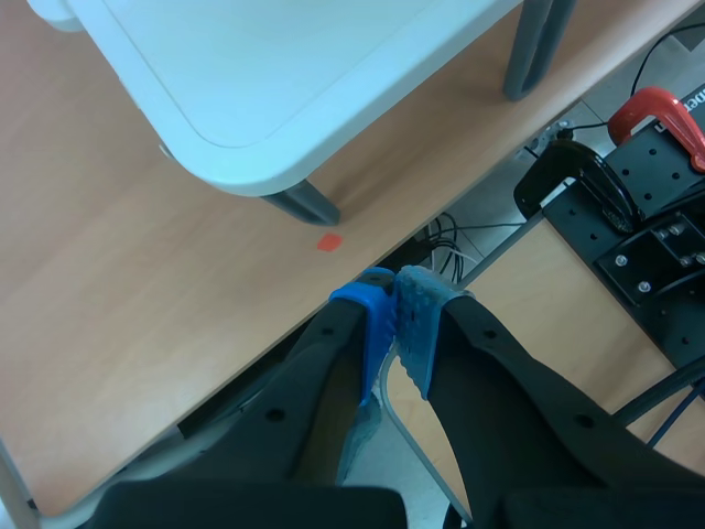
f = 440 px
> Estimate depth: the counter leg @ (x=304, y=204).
I'd say 0.367 m.
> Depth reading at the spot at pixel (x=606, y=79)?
Somewhere near 0.440 m.
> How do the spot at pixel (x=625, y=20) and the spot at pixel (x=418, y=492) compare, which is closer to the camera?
That would be the spot at pixel (x=625, y=20).
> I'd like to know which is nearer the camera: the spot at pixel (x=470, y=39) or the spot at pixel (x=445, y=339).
The spot at pixel (x=445, y=339), I think.
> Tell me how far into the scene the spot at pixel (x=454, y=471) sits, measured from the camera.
That's 0.423 m.
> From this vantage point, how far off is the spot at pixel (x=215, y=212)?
0.504 m from the camera.
